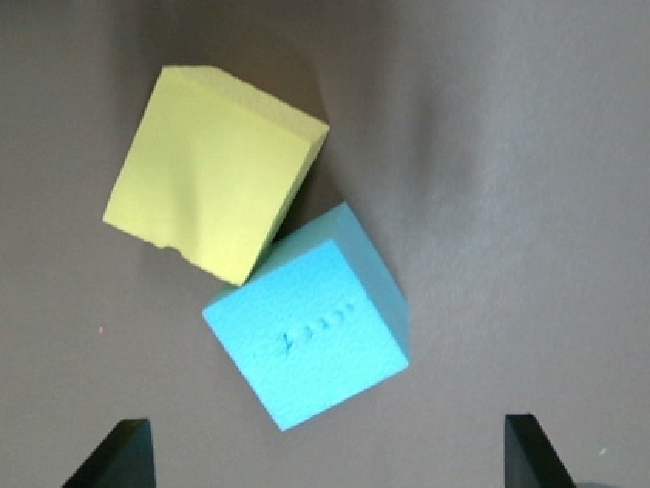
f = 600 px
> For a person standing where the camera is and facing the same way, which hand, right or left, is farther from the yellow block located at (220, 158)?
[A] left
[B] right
[B]
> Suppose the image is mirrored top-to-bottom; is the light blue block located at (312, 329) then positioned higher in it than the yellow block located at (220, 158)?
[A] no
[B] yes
[B]
